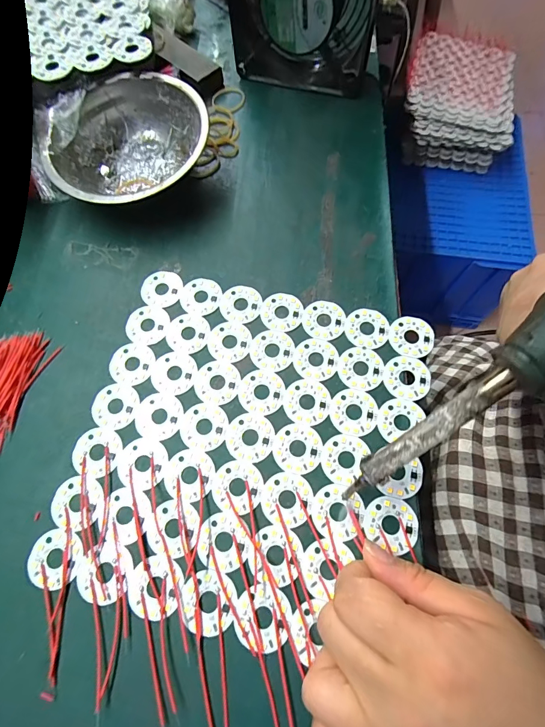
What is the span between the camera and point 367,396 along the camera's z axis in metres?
0.240

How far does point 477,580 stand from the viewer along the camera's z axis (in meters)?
0.242

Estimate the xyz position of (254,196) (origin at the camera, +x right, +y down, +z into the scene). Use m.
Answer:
(-0.015, -0.139, 0.304)

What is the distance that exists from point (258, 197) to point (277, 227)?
0.036 metres

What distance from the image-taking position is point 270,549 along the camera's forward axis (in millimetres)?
210

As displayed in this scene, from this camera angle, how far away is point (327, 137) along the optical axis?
0.327 meters

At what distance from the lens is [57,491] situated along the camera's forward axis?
0.223m

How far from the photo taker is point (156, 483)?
22.4 cm

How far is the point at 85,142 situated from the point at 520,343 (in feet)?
1.166

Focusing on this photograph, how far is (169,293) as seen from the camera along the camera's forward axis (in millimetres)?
273

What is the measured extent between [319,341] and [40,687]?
24.8cm

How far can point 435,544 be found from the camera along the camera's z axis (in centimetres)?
26.1

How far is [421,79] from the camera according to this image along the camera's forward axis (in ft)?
2.758

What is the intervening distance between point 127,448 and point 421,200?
3.113 ft

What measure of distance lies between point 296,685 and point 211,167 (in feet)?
1.195

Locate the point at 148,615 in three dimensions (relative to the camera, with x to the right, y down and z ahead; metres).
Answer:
(-0.067, 0.137, 0.199)

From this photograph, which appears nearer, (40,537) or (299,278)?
(40,537)

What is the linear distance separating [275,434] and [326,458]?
0.035 metres

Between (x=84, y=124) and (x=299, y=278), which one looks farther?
(x=84, y=124)

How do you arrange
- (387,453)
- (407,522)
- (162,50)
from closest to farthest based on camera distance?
1. (387,453)
2. (407,522)
3. (162,50)

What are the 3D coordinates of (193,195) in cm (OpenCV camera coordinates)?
(-6.7, -14.1, 30.7)

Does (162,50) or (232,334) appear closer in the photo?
(232,334)

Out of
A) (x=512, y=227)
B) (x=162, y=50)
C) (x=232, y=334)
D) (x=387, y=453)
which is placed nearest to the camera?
(x=387, y=453)
